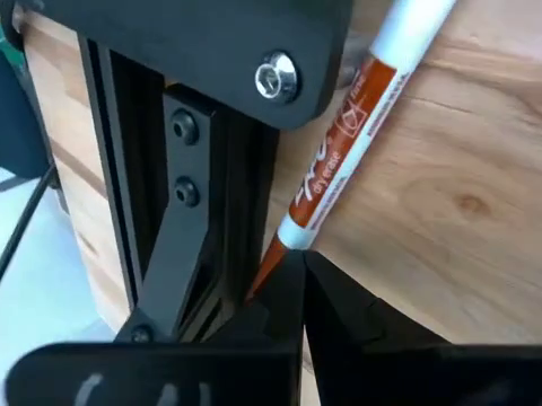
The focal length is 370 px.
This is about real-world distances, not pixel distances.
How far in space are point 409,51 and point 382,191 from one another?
0.035m

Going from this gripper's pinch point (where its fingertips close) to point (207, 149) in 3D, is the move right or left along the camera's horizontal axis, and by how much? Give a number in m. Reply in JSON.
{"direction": "left", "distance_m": 0.026}

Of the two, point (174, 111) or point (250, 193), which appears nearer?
point (174, 111)

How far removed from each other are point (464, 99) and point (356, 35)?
0.086 ft

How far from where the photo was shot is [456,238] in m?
0.085

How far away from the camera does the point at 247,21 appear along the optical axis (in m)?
0.065

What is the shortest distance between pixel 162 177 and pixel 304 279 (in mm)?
82

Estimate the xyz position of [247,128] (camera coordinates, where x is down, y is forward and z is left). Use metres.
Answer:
(-0.019, 0.095, 0.006)

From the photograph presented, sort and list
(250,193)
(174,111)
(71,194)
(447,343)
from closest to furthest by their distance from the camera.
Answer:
(447,343), (174,111), (250,193), (71,194)

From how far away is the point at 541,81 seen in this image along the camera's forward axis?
62mm

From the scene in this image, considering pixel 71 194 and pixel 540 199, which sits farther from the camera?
pixel 71 194

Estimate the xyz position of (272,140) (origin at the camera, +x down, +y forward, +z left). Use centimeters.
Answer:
(-1.8, 10.5, 0.0)

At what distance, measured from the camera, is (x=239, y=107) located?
74mm

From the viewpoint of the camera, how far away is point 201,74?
7.7cm

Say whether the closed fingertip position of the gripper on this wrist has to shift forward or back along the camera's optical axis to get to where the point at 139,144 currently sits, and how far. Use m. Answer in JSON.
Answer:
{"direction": "forward", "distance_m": 0.025}

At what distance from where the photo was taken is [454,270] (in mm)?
89

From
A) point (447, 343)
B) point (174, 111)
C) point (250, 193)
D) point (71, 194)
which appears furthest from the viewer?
point (71, 194)

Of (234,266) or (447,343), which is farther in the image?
(234,266)

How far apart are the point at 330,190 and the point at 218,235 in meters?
0.036

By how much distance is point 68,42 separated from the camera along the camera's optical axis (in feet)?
0.554

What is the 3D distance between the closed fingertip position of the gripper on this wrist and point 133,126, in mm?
78

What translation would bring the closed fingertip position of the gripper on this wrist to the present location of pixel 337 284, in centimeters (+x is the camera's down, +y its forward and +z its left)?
(-0.2, -2.8, -0.4)

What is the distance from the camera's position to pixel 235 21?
6.7 cm

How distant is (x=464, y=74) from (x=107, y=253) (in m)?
0.254

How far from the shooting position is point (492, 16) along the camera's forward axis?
0.062 metres

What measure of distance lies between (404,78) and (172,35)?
0.160ft

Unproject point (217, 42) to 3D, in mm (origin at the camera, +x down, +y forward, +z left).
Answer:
(-31, 71, 10)
